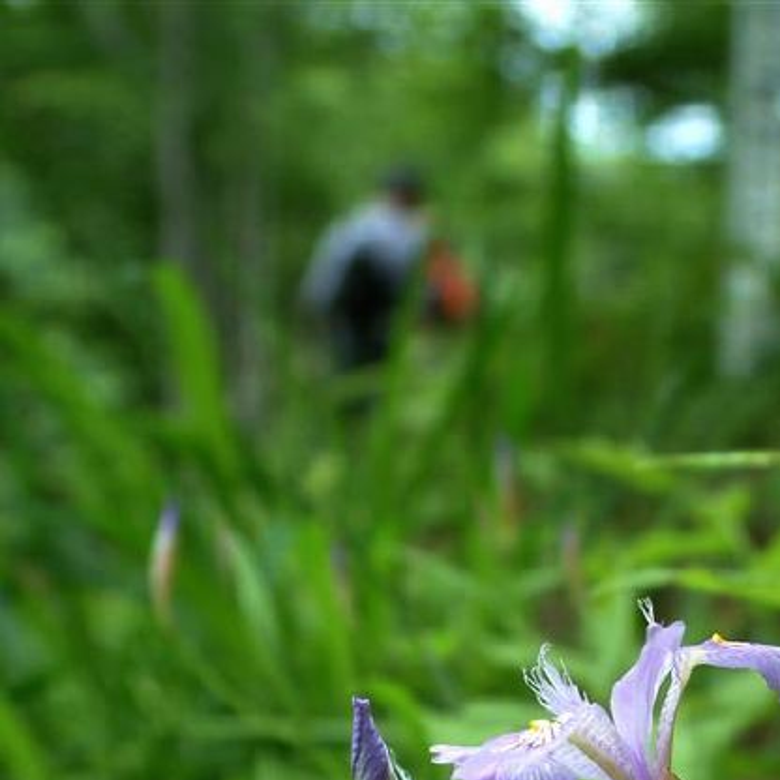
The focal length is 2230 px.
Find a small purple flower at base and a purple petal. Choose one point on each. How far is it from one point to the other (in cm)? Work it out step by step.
Small purple flower at base: pixel (617, 732), depth ≈ 44.6 cm
Purple petal: pixel (644, 689), depth ≈ 44.5 cm
Gap in the image plane ≈ 1.0 cm
Depth gap = 44.6 − 44.5 = 0.1 cm
Straight-line distance = √(gap in the image plane² + depth gap²) = √(1.0² + 0.1²) = 1.0 cm
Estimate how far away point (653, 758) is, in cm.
44.5
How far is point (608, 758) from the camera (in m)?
0.443
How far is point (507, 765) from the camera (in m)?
0.444
